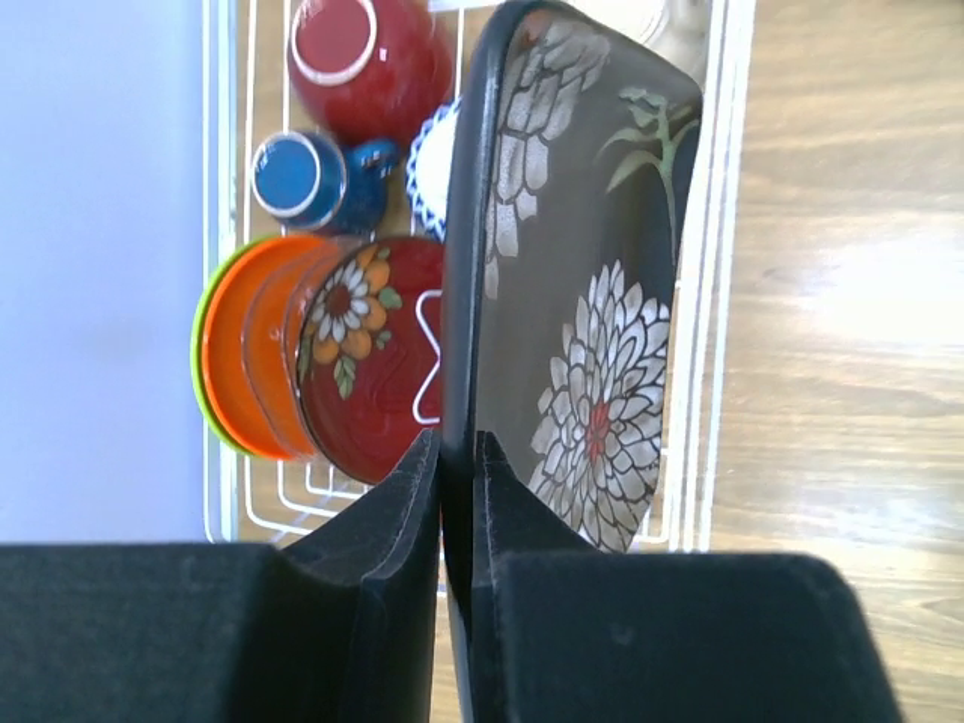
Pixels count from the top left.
the dark-blue mug located at [320, 187] measured length	0.089 m
the dark-blue mug located at [320, 187] width, estimated	0.061 m
